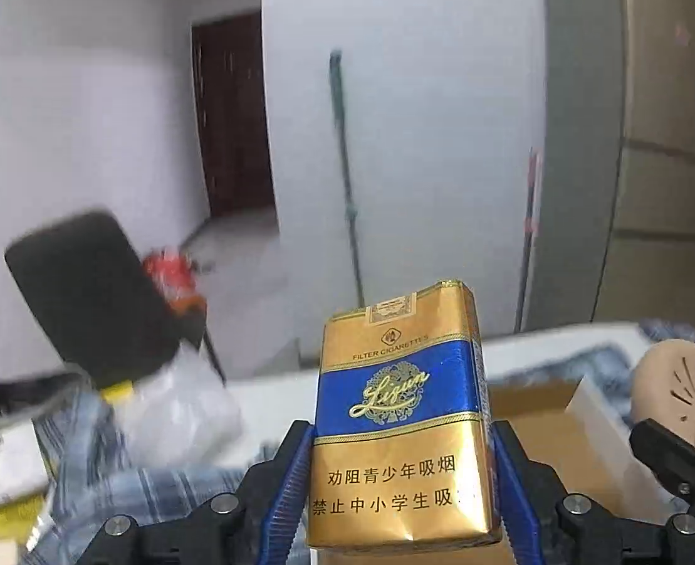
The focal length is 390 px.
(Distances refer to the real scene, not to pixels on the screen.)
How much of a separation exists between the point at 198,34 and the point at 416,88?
328.6 centimetres

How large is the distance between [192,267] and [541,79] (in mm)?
2486

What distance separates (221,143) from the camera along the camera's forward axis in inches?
142.89

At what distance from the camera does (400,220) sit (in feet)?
4.319

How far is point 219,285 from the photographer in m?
2.516

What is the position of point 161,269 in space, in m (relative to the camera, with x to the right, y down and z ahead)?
(-1.080, -0.098, 2.056)

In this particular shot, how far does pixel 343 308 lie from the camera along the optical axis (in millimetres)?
1458

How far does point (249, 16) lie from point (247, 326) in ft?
10.169

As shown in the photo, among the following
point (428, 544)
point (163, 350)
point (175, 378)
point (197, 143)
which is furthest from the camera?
point (197, 143)

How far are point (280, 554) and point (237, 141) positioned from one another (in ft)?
13.189

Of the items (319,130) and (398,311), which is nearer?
(398,311)

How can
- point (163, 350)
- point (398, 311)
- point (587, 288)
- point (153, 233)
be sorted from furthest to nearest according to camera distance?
point (153, 233)
point (587, 288)
point (163, 350)
point (398, 311)

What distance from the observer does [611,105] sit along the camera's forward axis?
75.7 cm

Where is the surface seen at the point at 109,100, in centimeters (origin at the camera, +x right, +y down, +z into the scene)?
(-161.5, -124.8, 200.3)

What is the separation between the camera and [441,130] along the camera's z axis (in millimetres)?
1189

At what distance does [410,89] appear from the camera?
3.728 feet

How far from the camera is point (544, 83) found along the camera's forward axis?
1094 millimetres

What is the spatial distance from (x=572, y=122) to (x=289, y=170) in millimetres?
920

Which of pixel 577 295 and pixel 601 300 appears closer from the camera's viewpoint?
pixel 601 300

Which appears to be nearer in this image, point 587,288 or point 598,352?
point 598,352

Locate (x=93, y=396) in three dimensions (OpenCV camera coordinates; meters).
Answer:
(-0.276, 0.107, 0.332)

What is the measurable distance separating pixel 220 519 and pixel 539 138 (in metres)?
1.438

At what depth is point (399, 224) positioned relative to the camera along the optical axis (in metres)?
1.324
